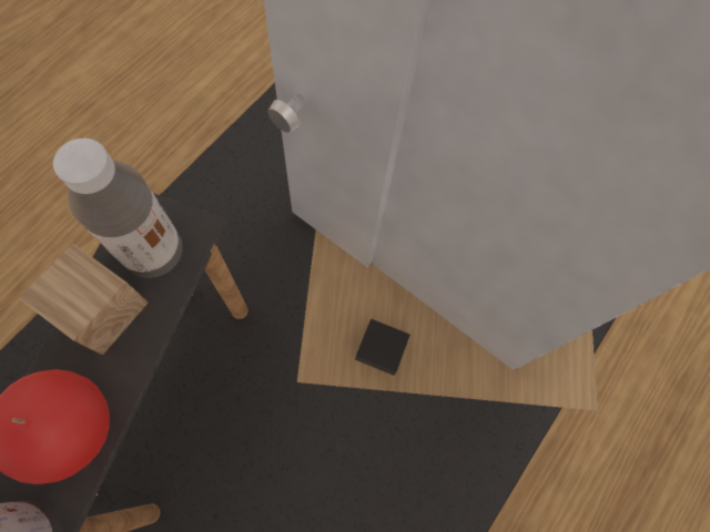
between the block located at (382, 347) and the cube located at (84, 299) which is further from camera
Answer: The block.
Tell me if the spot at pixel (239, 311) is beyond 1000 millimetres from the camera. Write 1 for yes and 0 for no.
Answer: 0
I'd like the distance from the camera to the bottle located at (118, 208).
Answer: I'd estimate 340 millimetres.
